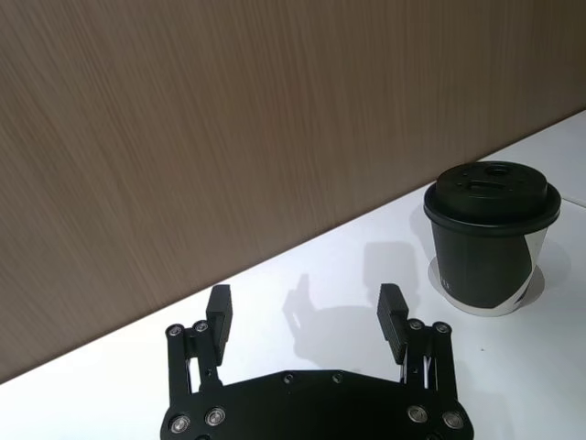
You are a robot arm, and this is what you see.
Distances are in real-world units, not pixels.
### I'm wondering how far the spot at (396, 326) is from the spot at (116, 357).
10.5in

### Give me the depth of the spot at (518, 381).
9.1in

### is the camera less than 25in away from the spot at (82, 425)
yes

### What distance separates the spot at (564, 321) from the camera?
10.5in

